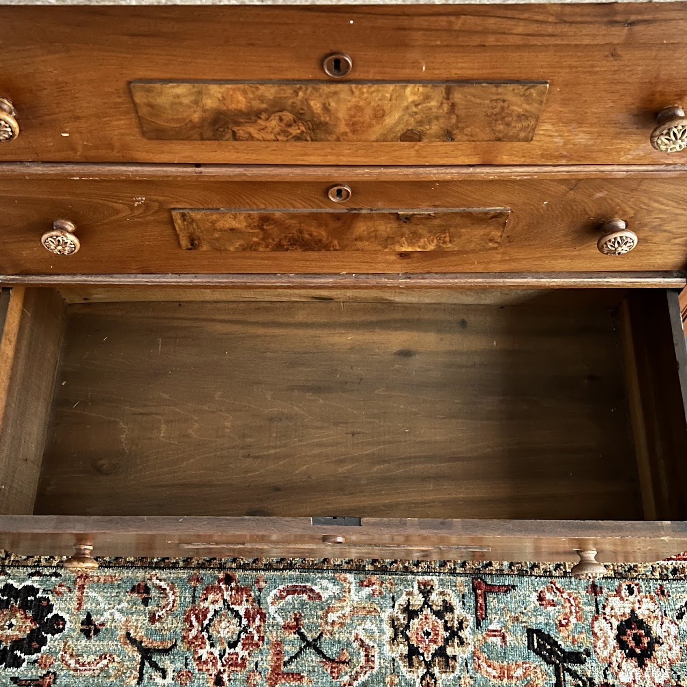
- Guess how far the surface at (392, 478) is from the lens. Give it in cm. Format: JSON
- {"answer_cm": 161}
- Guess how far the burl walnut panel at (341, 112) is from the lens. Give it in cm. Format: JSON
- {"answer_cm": 123}
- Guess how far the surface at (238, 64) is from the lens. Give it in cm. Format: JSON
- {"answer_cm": 119}
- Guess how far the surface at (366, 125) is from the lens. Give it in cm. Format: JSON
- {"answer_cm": 124}
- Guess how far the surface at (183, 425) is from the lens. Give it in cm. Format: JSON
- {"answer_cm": 164}
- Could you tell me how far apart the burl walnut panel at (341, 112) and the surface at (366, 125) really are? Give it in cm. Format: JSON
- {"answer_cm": 3}
